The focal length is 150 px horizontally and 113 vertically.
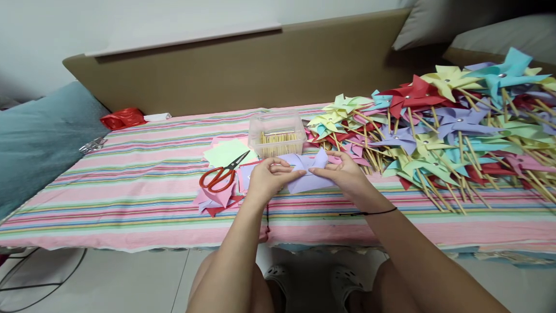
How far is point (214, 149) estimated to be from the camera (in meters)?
0.537

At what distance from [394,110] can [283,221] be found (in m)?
0.440

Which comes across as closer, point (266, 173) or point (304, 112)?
point (266, 173)

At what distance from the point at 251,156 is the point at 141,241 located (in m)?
0.399

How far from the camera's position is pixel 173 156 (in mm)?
525

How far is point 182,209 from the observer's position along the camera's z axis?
0.392m

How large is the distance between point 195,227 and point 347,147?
0.481 meters

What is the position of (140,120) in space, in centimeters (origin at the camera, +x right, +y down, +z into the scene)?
(-72.0, -24.7, 73.9)

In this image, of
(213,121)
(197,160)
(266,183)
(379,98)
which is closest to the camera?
(266,183)

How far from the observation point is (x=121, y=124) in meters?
0.731

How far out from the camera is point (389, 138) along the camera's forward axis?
16.59 inches

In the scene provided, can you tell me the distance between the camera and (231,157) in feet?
1.661

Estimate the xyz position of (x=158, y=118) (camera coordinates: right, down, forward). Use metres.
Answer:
(-0.626, -0.264, 0.748)

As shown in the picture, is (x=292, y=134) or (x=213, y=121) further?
(x=213, y=121)

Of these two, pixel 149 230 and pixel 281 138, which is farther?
pixel 281 138

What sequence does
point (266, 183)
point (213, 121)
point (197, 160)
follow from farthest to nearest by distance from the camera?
point (213, 121), point (197, 160), point (266, 183)

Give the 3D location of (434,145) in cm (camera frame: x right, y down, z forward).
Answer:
(36.1, -3.4, 39.3)

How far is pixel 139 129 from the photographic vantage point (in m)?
0.720

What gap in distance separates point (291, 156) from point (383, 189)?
0.278 meters

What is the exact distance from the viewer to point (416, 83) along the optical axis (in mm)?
367

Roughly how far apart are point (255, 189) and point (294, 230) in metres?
0.200

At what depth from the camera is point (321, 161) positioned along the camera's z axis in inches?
11.97

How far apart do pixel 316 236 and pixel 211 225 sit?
0.242 metres
